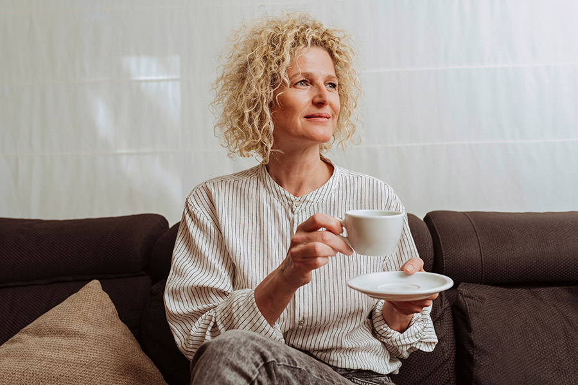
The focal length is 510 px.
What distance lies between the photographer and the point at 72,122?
2252 mm

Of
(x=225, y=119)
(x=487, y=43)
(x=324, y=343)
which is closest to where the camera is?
(x=324, y=343)

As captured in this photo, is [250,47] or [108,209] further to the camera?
[108,209]

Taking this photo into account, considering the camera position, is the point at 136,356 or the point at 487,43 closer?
the point at 136,356

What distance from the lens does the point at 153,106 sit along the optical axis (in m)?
2.23

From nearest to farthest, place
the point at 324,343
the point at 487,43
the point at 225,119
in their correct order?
the point at 324,343, the point at 225,119, the point at 487,43

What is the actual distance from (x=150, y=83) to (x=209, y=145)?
0.38m

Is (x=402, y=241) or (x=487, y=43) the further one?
(x=487, y=43)

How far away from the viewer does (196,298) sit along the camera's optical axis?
4.29 feet

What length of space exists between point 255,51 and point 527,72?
1305mm

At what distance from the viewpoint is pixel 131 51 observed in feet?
7.33

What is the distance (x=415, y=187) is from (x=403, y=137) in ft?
0.73

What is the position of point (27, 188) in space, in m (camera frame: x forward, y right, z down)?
(2.28, -1.17, -0.02)

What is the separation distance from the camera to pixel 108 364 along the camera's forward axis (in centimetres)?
145

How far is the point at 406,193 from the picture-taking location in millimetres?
2203

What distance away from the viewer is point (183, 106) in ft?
7.30

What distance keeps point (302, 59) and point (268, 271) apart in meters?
0.59

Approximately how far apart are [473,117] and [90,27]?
5.61 feet

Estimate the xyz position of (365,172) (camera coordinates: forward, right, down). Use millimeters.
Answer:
(2225, 332, -88)

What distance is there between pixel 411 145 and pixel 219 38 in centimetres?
95

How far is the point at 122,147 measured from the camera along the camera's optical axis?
224 centimetres

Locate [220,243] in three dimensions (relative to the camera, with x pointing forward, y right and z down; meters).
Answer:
(1.41, -0.19, 0.14)

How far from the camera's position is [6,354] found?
1.43 metres
